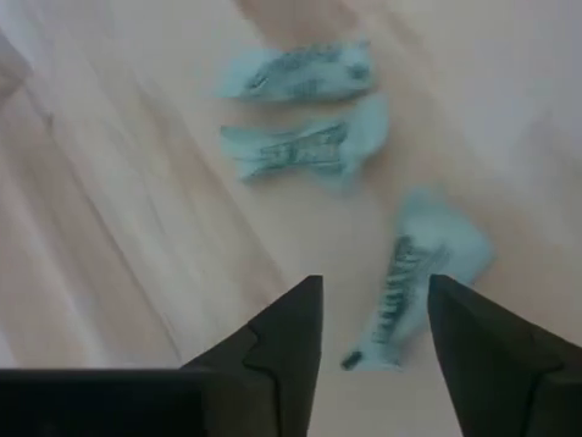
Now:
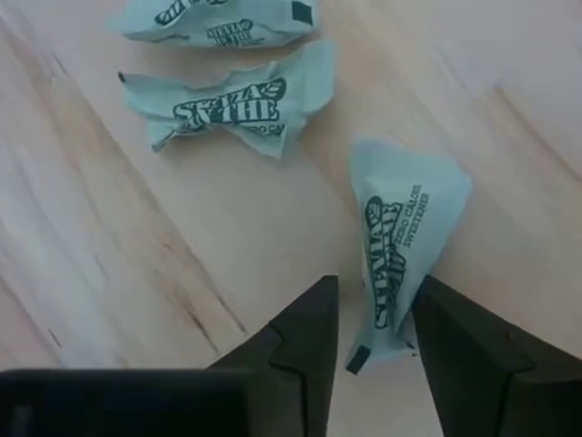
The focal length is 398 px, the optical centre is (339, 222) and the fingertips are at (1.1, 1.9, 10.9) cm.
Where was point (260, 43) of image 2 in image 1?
[327, 96]
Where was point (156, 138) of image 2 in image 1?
[245, 175]
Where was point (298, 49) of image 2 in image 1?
[357, 102]
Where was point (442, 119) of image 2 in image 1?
[485, 156]
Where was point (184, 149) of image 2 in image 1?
[267, 181]
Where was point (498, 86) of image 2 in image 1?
[539, 127]
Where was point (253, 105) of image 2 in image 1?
[320, 149]
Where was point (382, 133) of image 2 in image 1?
[429, 169]
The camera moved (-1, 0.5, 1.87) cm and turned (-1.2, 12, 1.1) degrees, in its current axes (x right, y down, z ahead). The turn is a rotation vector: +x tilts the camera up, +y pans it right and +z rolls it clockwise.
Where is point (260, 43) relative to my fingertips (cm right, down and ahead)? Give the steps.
In image 1: (327, 96)
Lens distortion: small
Without the rotation = (327, 96) rotated by (1.2, -12, -1.1) degrees = (239, 84)
Shift in y = 84 - 43 = 41 px
Pixels from centre = 84 - 222 = -138 px
Depth = (focal length × move down - pixels from centre × move ahead) / shift = (398 × 0.5 - (-138) × 1.87) / 41 = (199 - (-258.06)) / 41 = 457.06 / 41 = 11.1 cm
Right of the camera = (x - centre x) × depth / focal length = (260 - 339) × 11.1 / 398 = -2.2 cm
Down from the camera = (y - centre y) × depth / focal length = (43 - 222) × 11.1 / 398 = -5.0 cm
Offset = (right, down, depth) - fingertips = (-2.2, -5.0, 11.1) - (1.1, 1.9, 10.9) = (-3.3, -6.9, 0.2) cm
Between the fingers? no
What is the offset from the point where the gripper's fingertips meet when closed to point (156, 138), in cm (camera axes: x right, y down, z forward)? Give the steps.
In image 1: (245, 175)
Lens distortion: small
Without the rotation = (245, 175) rotated by (1.2, -12, -1.1) degrees = (149, 165)
Shift in y = 165 - 138 = 27 px
Pixels from centre = 165 - 222 = -57 px
Depth = (focal length × move down - pixels from centre × move ahead) / shift = (398 × 0.5 - (-57) × 1.87) / 27 = (199 - (-106.59)) / 27 = 305.59 / 27 = 11.3 cm
Right of the camera = (x - centre x) × depth / focal length = (156 - 339) × 11.3 / 398 = -5.2 cm
Down from the camera = (y - centre y) × depth / focal length = (138 - 222) × 11.3 / 398 = -2.4 cm
Offset = (right, down, depth) - fingertips = (-5.2, -2.4, 11.3) - (1.1, 1.9, 10.9) = (-6.3, -4.3, 0.4) cm
Between the fingers? no
